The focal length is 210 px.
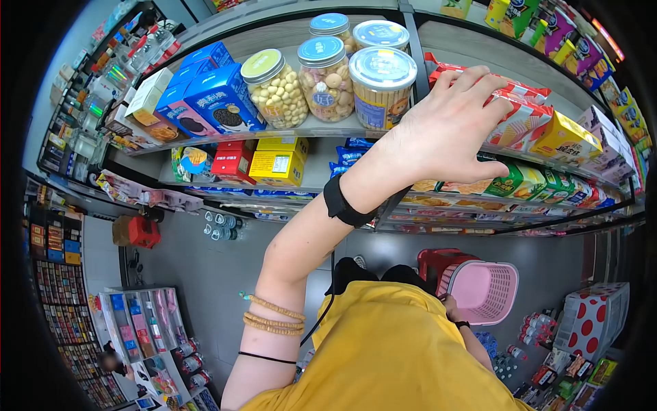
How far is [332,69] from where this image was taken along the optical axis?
0.25 m

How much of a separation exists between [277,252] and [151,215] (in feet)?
7.48

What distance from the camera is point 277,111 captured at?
28.5cm

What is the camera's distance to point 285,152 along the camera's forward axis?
1.528ft

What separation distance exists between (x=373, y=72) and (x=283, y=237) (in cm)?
24.4

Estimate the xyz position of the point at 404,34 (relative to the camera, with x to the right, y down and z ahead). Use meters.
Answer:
(0.098, -0.259, 0.240)

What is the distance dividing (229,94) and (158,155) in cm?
70.5

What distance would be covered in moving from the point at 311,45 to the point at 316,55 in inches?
0.97

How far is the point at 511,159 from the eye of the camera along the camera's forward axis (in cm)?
39.0

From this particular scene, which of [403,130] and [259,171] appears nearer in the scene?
[403,130]

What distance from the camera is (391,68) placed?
0.22 metres

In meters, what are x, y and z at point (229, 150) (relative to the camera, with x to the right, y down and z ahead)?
(-0.281, -0.128, 0.467)

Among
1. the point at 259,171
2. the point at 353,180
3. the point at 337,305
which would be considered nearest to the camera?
the point at 353,180

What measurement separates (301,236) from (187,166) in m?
0.50

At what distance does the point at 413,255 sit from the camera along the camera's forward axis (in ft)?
5.30

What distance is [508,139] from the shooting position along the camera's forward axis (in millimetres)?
267

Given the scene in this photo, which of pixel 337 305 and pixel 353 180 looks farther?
pixel 337 305

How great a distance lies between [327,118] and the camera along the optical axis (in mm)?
330

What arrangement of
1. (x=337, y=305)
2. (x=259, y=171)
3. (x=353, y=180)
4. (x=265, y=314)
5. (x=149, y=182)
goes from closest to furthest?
(x=353, y=180), (x=265, y=314), (x=259, y=171), (x=337, y=305), (x=149, y=182)

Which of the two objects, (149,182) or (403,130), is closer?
(403,130)

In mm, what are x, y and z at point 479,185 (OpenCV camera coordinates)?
(317, -37, 407)

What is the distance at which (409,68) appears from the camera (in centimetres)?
22.0

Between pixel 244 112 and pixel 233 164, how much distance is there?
20.0 cm
